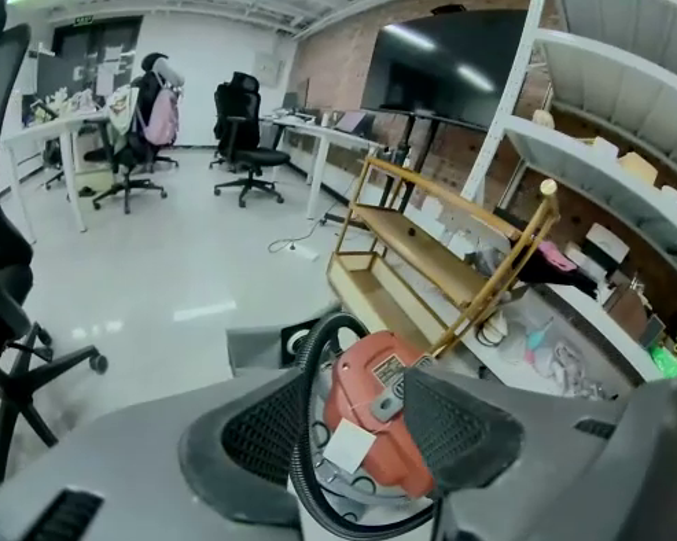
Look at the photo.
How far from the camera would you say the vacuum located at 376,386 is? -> Approx. 11.5 inches.
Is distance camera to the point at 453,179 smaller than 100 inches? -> Yep.
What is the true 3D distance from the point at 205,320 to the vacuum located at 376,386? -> Approx. 31.4 inches.
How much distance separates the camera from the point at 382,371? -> Approx. 12.5 inches.
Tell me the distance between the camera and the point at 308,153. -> Approx. 116.6 inches.
